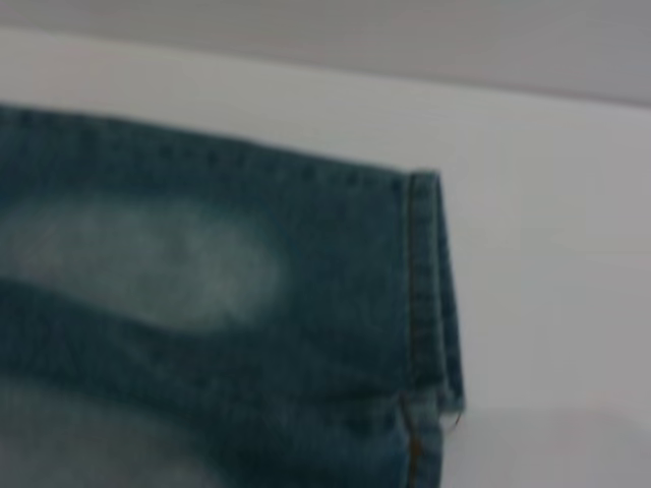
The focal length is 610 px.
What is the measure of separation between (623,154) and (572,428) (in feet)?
0.703

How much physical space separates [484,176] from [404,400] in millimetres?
185

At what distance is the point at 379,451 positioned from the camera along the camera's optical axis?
270 millimetres

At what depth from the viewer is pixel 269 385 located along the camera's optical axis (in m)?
0.290

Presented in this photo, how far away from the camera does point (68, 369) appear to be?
10.92 inches

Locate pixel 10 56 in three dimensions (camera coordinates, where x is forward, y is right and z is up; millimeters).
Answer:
(447, -231, 136)

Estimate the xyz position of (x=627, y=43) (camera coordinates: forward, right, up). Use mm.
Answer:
(421, 200, 137)

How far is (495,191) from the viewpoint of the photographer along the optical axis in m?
0.398

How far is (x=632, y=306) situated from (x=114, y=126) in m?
0.330

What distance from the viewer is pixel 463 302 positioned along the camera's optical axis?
0.342m

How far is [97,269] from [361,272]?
0.471 ft

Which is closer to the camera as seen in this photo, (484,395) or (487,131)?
(484,395)

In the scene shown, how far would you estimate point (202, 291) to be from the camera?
33.1 centimetres

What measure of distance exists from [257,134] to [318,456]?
0.729 feet

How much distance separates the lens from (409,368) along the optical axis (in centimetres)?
31.0

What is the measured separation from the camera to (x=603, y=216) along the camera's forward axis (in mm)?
391

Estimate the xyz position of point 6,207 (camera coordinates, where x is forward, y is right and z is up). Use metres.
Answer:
(0.354, -0.186, 0.022)

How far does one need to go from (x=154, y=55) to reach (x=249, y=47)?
0.071 meters

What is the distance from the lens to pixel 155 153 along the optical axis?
0.388 m

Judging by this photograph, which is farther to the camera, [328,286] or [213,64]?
[213,64]

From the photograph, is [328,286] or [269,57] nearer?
[328,286]
